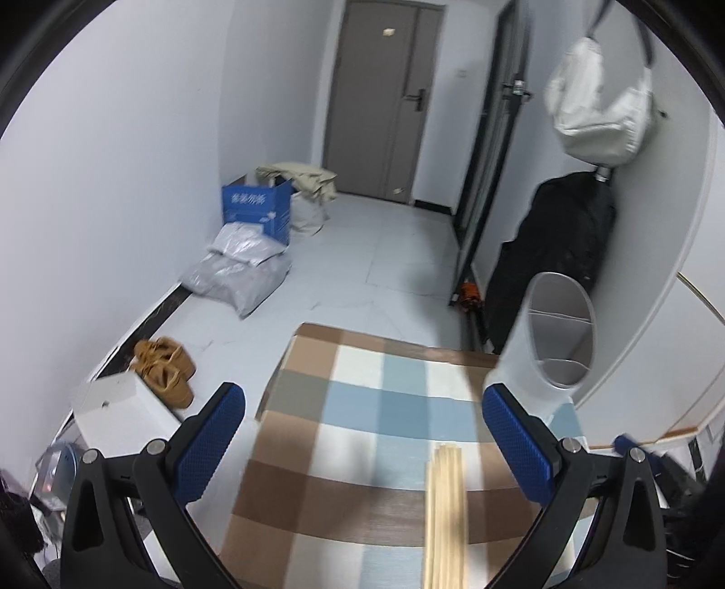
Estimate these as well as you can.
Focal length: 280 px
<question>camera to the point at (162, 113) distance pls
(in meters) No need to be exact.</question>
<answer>0.55 m.</answer>
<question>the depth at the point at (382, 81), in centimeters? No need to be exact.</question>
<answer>168 cm.</answer>
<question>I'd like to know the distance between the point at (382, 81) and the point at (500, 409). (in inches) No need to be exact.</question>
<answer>97 in.</answer>
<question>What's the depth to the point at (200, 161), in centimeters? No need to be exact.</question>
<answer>85 cm.</answer>
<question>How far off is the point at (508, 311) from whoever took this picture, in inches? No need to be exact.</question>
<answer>23 in.</answer>
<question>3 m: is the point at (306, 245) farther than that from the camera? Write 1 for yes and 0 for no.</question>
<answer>0</answer>
